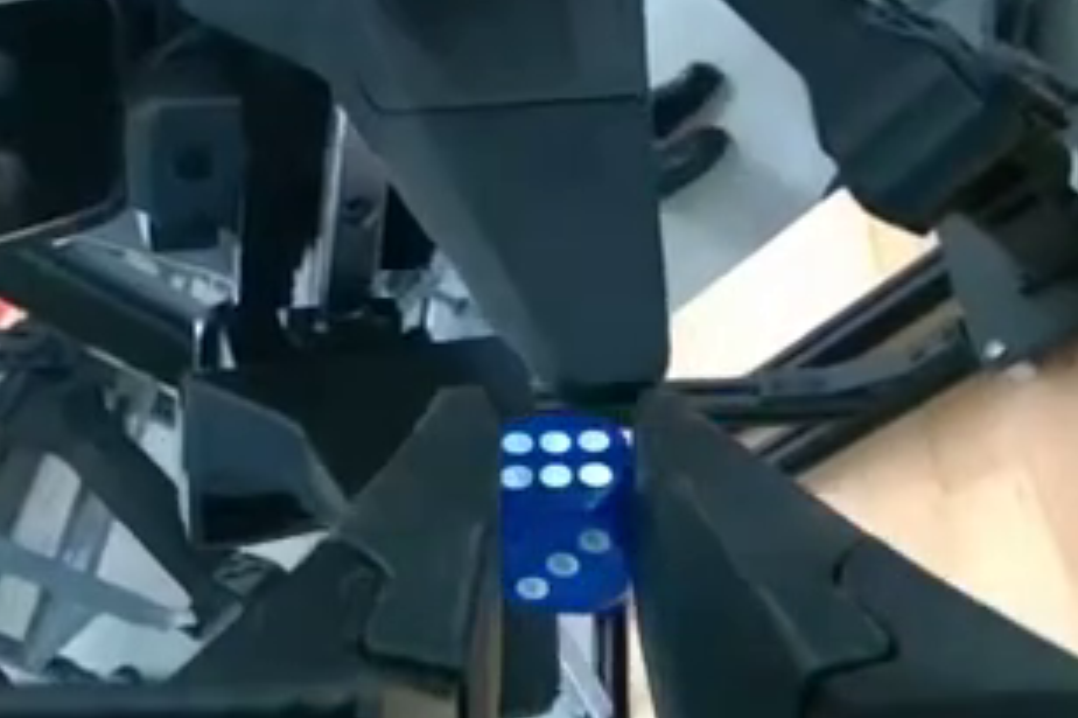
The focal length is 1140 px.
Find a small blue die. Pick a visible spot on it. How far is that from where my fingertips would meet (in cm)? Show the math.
Where the fingertips would meet: pixel (575, 444), depth ≈ 10.9 cm
Small blue die: pixel (565, 450), depth ≈ 10.3 cm
Ahead = object depth - fingertip depth = 10.3 - 10.9 = -0.6 cm
Right of the fingertips ≈ -0.1 cm
Down from the fingertips ≈ 0.0 cm
Distance = √(ahead² + right² + down²) = √((-0.6)² + (-0.1)² + 0.0²) = 0.6 cm
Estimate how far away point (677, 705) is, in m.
0.085
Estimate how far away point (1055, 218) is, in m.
0.522
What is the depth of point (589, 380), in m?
0.138
